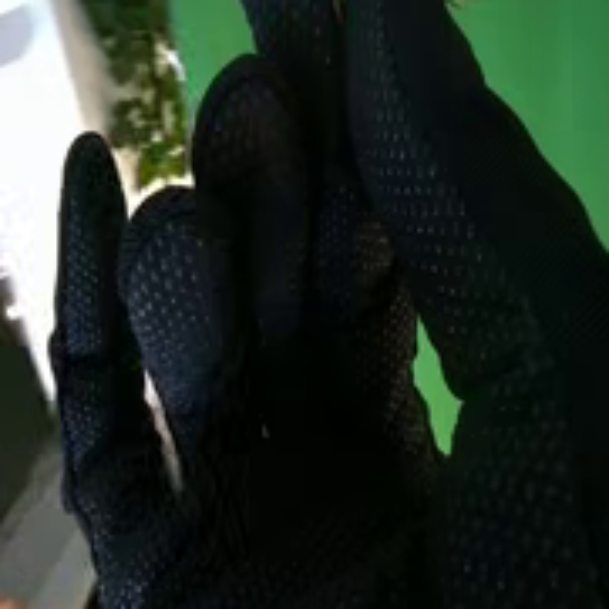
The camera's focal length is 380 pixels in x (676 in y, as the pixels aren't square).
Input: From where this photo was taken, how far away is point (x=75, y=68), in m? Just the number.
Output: 2.66
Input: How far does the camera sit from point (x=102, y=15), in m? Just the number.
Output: 2.67
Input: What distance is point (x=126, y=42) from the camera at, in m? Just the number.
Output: 2.70
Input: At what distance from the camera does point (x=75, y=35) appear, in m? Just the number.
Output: 2.65
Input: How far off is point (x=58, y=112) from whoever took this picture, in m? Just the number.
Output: 2.66
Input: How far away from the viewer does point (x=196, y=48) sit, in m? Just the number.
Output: 0.92
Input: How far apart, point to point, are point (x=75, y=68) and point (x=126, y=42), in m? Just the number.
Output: 0.36
